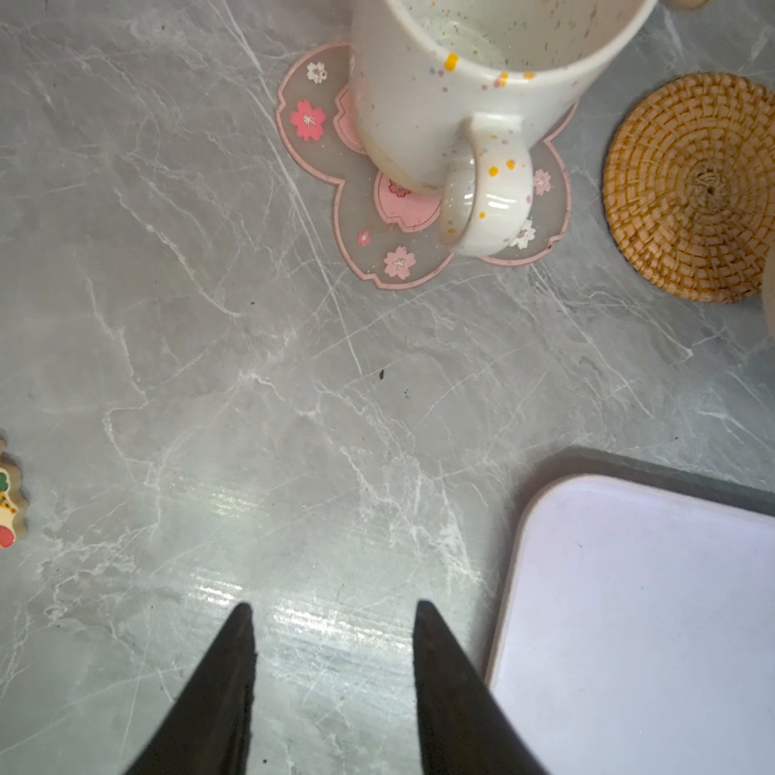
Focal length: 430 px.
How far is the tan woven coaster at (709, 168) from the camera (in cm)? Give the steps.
True size ≈ 10.8 cm
Opposite edges: (651, 281), (754, 84)
Size in the image = √((754 − 651)² + (281 − 84)²) = 222 px
Distance from the camera = focal length × true size ÷ size in the image = 430 × 10.8 ÷ 222 = 20.9 cm
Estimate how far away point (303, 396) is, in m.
0.216
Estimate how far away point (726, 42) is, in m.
0.223
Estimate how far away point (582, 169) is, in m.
0.220
